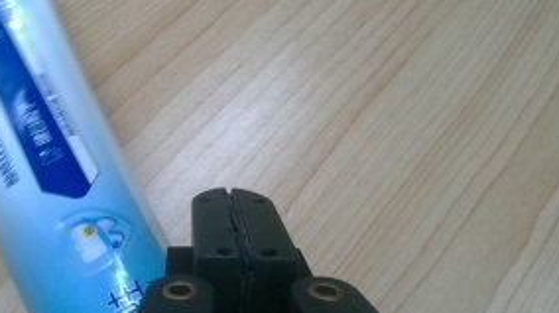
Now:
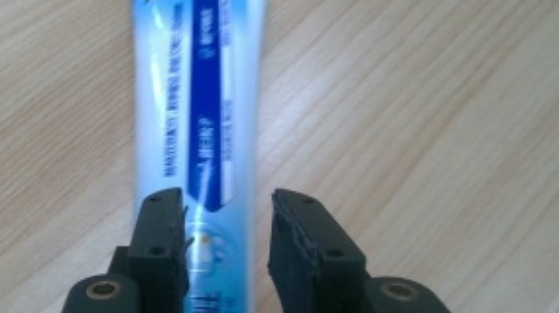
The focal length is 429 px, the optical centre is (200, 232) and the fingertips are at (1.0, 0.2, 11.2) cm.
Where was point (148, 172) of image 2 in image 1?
out of view
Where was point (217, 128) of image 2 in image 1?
[43, 107]
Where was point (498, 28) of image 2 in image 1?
[410, 16]
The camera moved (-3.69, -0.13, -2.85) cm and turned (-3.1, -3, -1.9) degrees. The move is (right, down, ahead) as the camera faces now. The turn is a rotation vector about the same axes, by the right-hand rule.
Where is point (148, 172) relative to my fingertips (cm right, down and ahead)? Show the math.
Same point in image 1: out of view, so can't triangulate
Depth ~ 14.4 cm
Right of the camera = (x - centre x) * depth / focal length = (148 - 200) * 14.4 / 429 = -1.7 cm
Down from the camera = (y - centre y) * depth / focal length = (172 - 232) * 14.4 / 429 = -2.0 cm
Offset = (right, down, depth) - fingertips = (-1.7, -2.0, 14.4) - (1.0, 0.2, 11.2) = (-2.7, -2.2, 3.2) cm
Between the fingers? no
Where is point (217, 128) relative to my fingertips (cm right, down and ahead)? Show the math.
Same point in image 1: (43, 107)
Lens distortion: small
With the camera's turn undone = (43, 107) rotated by (3.1, 3, 1.9) degrees = (70, 79)
Disparity in x = 70 - 217 = -147 px
Pixels from centre = 70 - 200 = -130 px
Depth = (focal length * move right - pixels from centre * move ahead) / disparity = (429 * (-3.69) - (-130) * (-2.85)) / (-147) = (-1583.01 - 370.5) / (-147) = -1953.51 / (-147) = 13.3 cm
Right of the camera = (x - centre x) * depth / focal length = (217 - 200) * 13.3 / 429 = 0.5 cm
Down from the camera = (y - centre y) * depth / focal length = (128 - 232) * 13.3 / 429 = -3.2 cm
Offset = (right, down, depth) - fingertips = (0.5, -3.2, 13.3) - (1.0, 0.2, 11.2) = (-0.5, -3.4, 2.1) cm
Between the fingers? no
